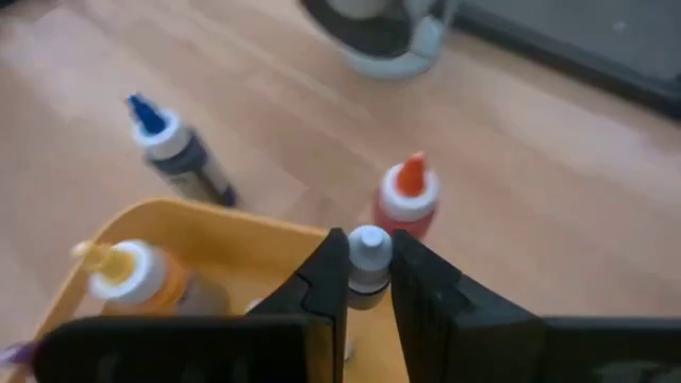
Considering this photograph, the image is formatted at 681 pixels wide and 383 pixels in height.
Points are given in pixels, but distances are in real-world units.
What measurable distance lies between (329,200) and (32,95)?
34.0 cm

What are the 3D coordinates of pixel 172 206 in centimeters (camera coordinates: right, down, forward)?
(-9.5, 1.0, 19.9)

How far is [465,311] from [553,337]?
2.3 cm

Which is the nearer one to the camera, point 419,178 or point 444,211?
point 419,178

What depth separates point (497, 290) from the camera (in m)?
0.24

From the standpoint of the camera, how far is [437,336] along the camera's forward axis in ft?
0.23

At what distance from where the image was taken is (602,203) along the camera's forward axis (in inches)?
10.31

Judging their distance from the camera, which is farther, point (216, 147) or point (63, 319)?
point (216, 147)

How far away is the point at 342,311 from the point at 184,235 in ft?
0.59

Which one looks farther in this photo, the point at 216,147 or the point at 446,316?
the point at 216,147

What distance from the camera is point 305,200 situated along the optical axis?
0.28m

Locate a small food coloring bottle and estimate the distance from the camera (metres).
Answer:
(368, 259), 0.099 metres

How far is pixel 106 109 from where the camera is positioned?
0.34 meters

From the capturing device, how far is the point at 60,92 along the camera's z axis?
36.0cm

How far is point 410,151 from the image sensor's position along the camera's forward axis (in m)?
0.30

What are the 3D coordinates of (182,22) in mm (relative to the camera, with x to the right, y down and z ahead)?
(-184, -196, 404)

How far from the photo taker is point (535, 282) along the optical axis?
23.8 cm

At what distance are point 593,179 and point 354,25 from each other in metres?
0.23
